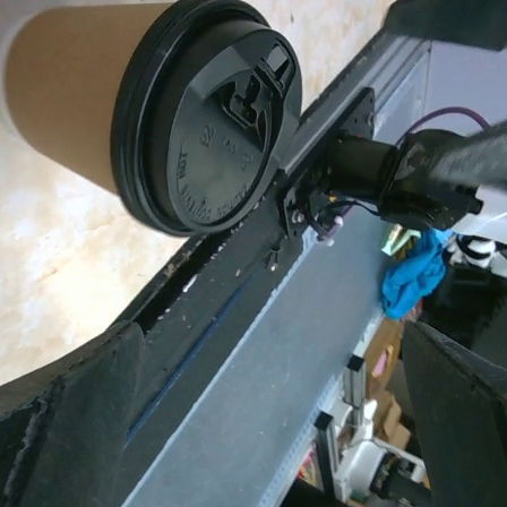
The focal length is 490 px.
> Is the gripper currently to the right of the black lid, so that it must move left? Yes or no?
Yes.
> What advance is still needed to bring the fingertips level with the black lid?
6.7 cm.
